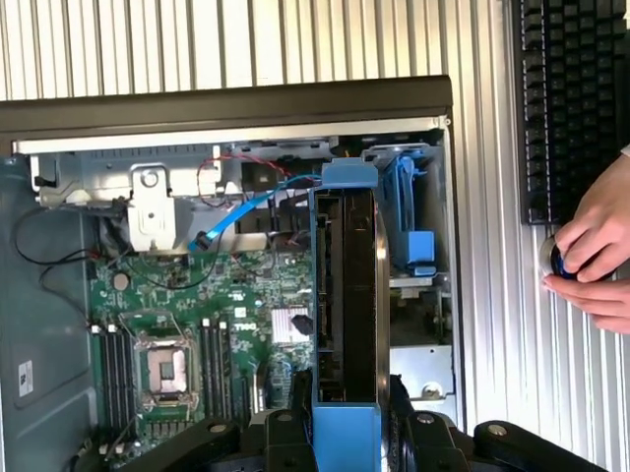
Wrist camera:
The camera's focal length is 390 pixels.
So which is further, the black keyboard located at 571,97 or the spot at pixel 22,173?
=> It would be the black keyboard located at 571,97.
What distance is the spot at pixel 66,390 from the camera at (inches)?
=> I'd say 16.9in.
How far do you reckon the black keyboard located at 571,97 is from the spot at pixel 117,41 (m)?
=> Somewhere around 0.570m.
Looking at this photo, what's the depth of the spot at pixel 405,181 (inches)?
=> 14.6in or so.
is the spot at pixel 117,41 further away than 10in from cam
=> yes
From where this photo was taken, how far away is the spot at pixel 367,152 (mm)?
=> Estimated at 346mm.
